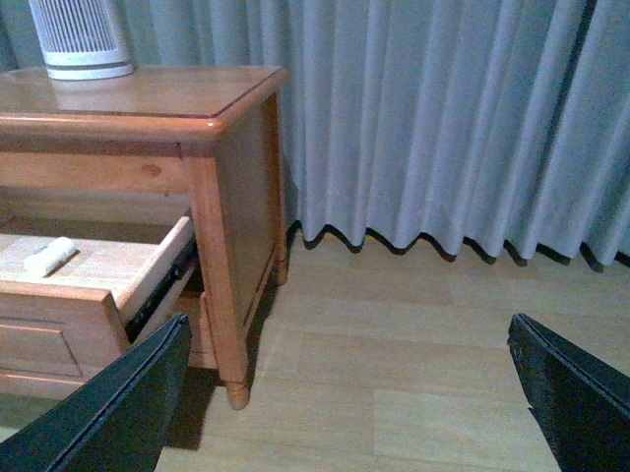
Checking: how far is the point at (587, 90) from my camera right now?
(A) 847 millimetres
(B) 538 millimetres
A

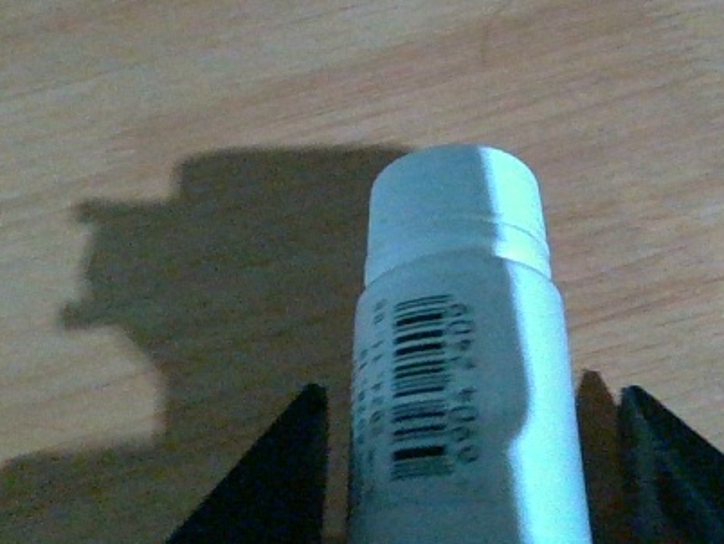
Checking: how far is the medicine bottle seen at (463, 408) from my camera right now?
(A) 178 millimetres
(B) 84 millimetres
B

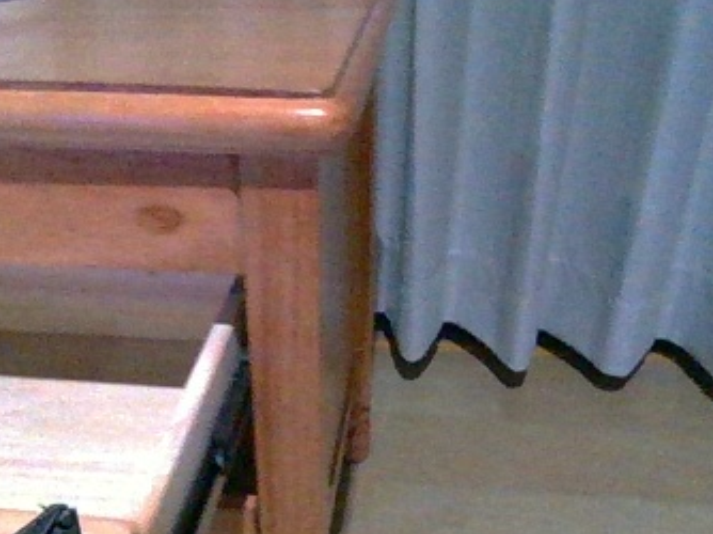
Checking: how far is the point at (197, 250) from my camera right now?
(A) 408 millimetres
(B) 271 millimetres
A

